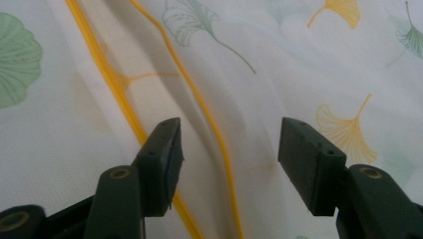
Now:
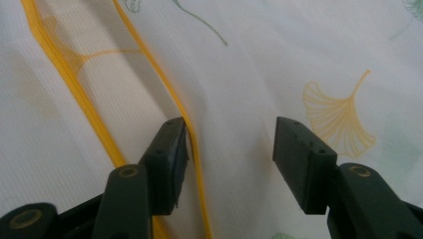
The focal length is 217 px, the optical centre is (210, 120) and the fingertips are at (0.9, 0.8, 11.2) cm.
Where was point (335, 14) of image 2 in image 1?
[341, 43]
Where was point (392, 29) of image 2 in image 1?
[389, 58]
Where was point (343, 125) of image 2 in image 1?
[350, 142]
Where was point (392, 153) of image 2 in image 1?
[392, 167]
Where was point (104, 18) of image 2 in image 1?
[144, 43]
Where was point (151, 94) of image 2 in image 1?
[184, 111]
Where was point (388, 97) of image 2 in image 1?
[387, 117]
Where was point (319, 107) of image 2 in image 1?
[330, 126]
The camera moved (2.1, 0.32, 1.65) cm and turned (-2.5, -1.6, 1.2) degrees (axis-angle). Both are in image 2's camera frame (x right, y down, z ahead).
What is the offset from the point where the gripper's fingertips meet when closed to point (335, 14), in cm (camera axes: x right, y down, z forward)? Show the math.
Match in image 1: (341, 43)
Lens distortion: small
Without the rotation = (341, 43) rotated by (2.5, 1.6, -1.2) degrees = (350, 28)
Disparity in x = 350 − 335 = 15 px
Pixels from centre = 350 − 210 = 140 px
Depth = (focal length × move right − pixels from centre × move ahead) / disparity = (217 × 2.1 − 140 × 1.65) / 15 = (455.7 − 231) / 15 = 224.7 / 15 = 15.0 cm
Right of the camera ≈ 8.7 cm
Down from the camera ≈ -7.5 cm
Offset = (right, down, depth) − fingertips = (8.7, -7.5, 15.0) − (0.9, 0.8, 11.2) = (7.8, -8.3, 3.8) cm
Between the fingers? no
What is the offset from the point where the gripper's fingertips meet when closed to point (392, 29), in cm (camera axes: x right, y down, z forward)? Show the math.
Match in image 1: (389, 58)
Lens distortion: small
Without the rotation = (389, 58) rotated by (2.5, 1.6, -1.2) degrees = (401, 42)
Disparity in y = 42 − 29 = 13 px
Pixels from centre = 42 − 120 = -78 px
Depth = (focal length × move down − pixels from centre × move ahead) / disparity = (217 × 0.32 − (-78) × 1.65) / 13 = (69.44 − (-128.7)) / 13 = 198.14 / 13 = 15.2 cm
Right of the camera = (x − centre x) × depth / focal length = (392 − 210) × 15.2 / 217 = 12.7 cm
Down from the camera = (y − centre y) × depth / focal length = (29 − 120) × 15.2 / 217 = -6.4 cm
Offset = (right, down, depth) − fingertips = (12.7, -6.4, 15.2) − (0.9, 0.8, 11.2) = (11.8, -7.2, 4.0) cm
Between the fingers? no
